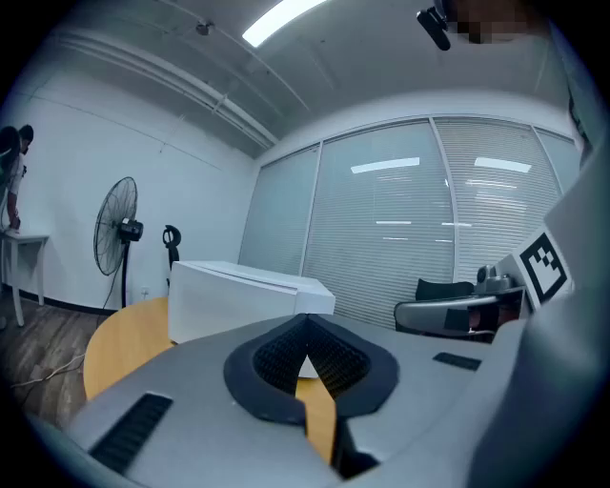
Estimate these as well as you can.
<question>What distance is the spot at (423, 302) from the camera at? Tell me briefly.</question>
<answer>It's 11cm away.</answer>
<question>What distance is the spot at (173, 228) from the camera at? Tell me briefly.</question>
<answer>It's 91cm away.</answer>
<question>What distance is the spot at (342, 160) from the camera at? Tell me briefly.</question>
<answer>It's 122cm away.</answer>
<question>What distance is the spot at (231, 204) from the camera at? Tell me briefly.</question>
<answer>It's 192cm away.</answer>
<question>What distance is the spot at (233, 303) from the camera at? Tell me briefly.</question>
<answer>It's 31cm away.</answer>
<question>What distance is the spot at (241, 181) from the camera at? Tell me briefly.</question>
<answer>It's 203cm away.</answer>
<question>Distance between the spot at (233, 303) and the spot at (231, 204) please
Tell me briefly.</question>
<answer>Close to 198cm.</answer>
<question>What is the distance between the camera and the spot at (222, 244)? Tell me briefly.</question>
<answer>Roughly 182cm from the viewpoint.</answer>
